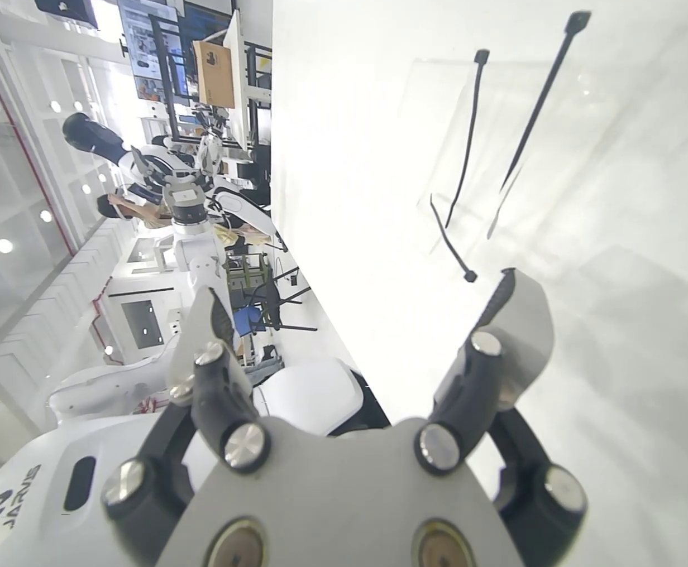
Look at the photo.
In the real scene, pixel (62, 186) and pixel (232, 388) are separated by 660.9 cm, point to point.
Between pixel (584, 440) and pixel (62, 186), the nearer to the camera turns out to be pixel (584, 440).
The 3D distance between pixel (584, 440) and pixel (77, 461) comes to 60.3 cm.
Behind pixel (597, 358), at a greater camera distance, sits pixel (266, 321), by 231.4 cm.
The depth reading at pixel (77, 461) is 38.4 cm.
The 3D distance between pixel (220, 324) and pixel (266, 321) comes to 244.1 cm.
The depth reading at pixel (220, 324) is 10.3 cm.
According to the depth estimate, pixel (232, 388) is 8.0 cm from the camera.
